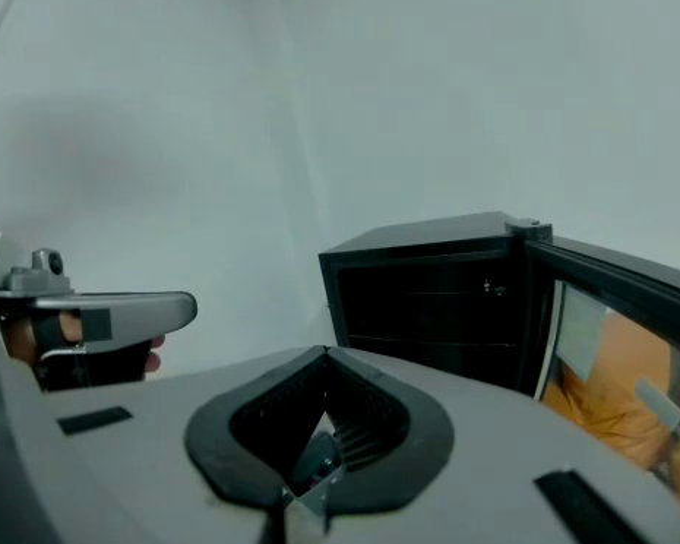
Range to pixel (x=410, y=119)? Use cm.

I'd say 54.4 cm.

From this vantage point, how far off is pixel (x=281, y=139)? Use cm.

I'd say 71.8 cm.

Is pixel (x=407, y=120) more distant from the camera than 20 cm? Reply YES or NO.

YES.

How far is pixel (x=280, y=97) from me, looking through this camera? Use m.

0.664 m or so.

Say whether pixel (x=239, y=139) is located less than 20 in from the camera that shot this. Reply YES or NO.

NO.

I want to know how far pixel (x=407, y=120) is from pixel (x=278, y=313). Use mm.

Around 774 mm.

